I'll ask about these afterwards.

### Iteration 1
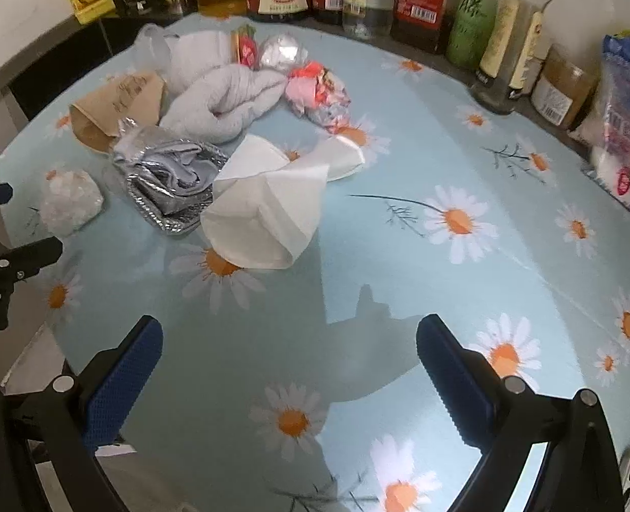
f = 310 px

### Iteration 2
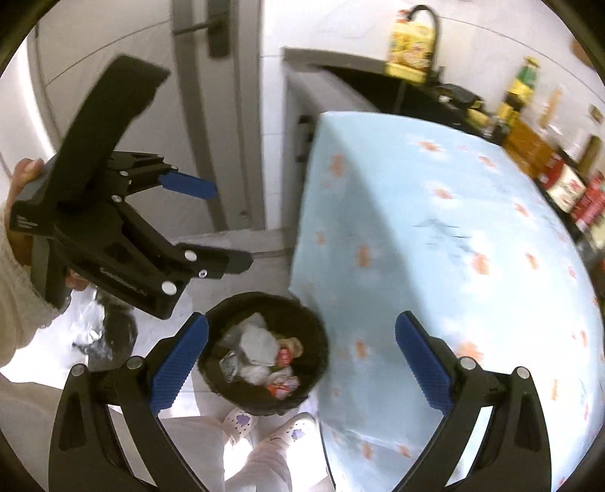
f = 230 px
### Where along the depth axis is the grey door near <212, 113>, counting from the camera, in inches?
25.6

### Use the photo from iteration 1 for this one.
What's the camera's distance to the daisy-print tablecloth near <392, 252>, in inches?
7.4

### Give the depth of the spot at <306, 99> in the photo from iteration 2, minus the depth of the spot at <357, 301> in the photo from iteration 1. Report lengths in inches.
5.3

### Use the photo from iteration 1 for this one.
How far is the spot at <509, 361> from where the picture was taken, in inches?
6.2

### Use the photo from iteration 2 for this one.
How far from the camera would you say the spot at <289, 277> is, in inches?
41.9

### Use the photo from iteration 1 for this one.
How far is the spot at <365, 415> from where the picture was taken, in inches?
5.8

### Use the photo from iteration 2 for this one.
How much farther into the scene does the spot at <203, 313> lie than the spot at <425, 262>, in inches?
32.1

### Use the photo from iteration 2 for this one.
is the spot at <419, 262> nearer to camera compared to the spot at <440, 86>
yes

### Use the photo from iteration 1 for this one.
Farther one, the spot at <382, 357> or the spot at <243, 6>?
spot at <243, 6>

